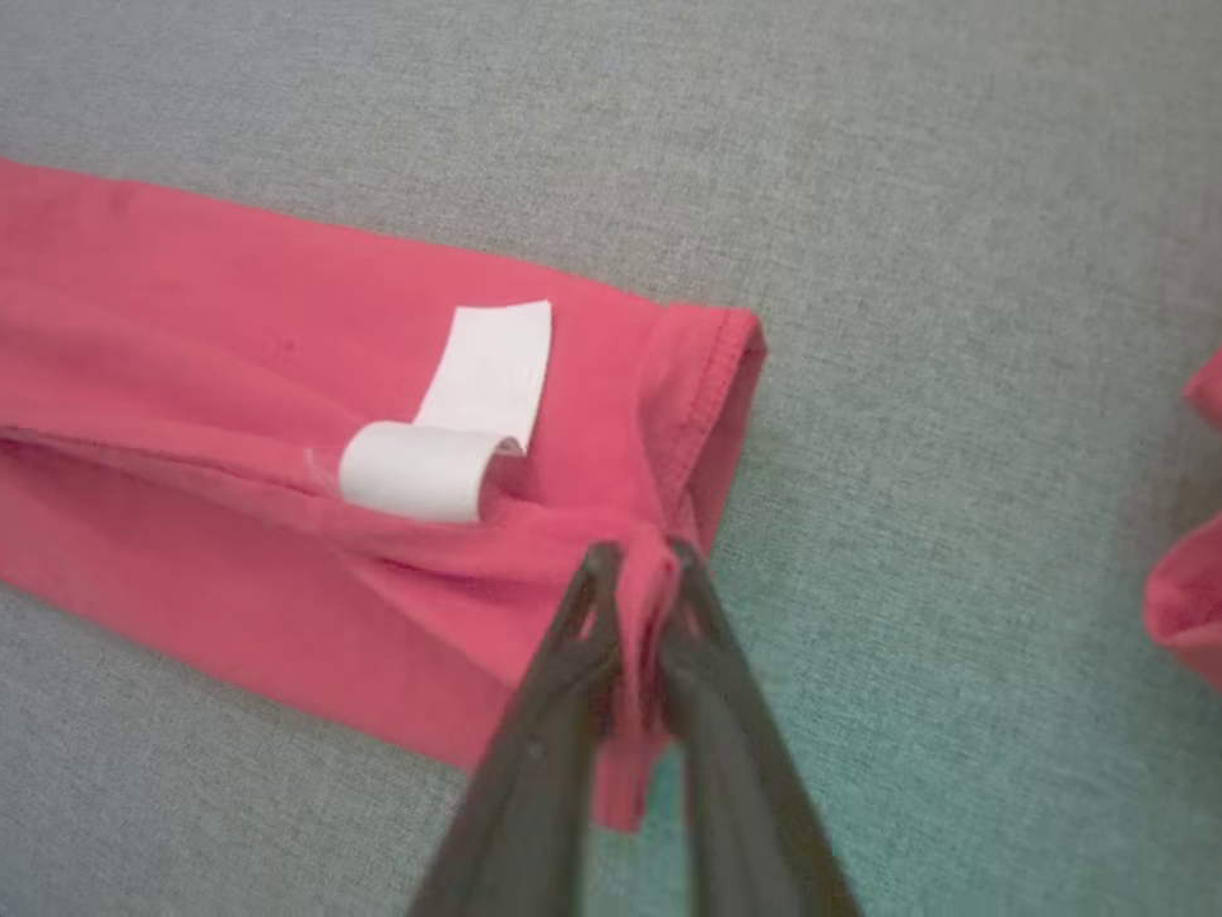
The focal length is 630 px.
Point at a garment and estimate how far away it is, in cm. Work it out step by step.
Position in the image: (122, 348)
Endpoints: (192, 664), (291, 219)
Apparent size = √((291 - 192)² + (664 - 219)²) = 456 px
True size ≈ 12.5 cm
Distance = focal length · true size / apparent size = 630 · 12.5 / 456 = 17.3 cm
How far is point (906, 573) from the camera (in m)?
0.14
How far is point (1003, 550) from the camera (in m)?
0.14
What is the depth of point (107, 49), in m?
0.24
